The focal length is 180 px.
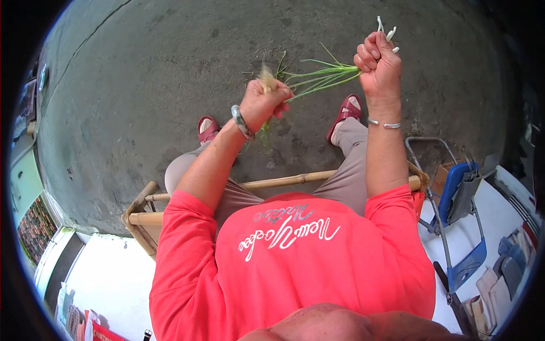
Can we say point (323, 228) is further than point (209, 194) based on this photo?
No

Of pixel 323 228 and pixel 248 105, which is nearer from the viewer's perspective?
pixel 323 228

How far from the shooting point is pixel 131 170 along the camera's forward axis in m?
0.757

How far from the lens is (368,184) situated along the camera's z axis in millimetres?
317

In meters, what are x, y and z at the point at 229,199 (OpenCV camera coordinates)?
(-0.118, 0.059, 0.396)

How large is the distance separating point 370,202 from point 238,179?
643mm

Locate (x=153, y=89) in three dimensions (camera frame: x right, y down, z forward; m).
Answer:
(-0.581, -0.389, 0.580)

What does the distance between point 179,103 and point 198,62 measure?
196mm

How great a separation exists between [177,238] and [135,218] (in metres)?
0.555

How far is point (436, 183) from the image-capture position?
36.04 inches

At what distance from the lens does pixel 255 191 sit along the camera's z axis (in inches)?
34.70

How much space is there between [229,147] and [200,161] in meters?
0.056

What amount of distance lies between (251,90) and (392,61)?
23.3 cm

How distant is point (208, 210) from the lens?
0.968 ft

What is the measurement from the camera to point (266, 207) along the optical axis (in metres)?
0.279

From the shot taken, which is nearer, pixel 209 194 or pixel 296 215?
pixel 296 215

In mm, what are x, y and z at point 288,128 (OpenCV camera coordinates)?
(38, -194, 727)

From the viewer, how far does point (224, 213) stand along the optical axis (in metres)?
0.380

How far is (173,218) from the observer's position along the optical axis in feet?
0.822

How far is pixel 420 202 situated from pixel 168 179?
0.865 meters

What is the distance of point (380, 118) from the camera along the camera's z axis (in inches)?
9.64
